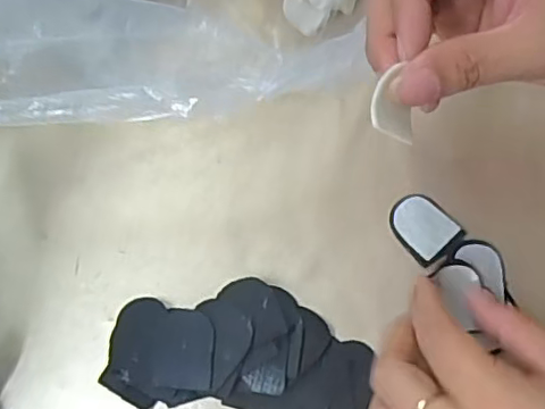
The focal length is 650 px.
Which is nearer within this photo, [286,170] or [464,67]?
[464,67]

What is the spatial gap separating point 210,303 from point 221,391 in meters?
0.041

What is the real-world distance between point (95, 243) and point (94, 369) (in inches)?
2.43

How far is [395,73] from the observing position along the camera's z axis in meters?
0.231

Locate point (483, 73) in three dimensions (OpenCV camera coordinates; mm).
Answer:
(76, -48, 232)

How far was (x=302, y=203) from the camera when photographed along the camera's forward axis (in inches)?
13.12

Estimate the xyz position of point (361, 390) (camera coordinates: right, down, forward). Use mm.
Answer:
(41, 85, 296)

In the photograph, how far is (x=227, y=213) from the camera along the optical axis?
33.4cm

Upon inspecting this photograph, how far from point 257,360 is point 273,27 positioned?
0.602 feet

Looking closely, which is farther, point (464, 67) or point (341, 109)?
point (341, 109)

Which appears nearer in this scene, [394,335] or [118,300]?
[394,335]

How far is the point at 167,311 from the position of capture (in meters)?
0.306

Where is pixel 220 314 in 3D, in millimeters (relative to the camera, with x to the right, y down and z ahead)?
(-24, 50, 301)

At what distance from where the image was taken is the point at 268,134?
1.133 feet

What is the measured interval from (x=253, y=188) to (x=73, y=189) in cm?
9.2

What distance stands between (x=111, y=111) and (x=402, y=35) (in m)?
0.123

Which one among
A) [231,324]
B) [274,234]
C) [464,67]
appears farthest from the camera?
[274,234]

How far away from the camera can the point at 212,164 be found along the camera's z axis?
0.342 m

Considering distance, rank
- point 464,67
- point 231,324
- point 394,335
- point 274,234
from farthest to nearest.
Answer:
point 274,234 → point 231,324 → point 394,335 → point 464,67

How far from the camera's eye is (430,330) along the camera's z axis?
24.8cm

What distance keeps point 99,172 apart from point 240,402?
0.451 ft

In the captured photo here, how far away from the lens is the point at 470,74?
9.09 inches

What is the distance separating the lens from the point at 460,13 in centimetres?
26.6
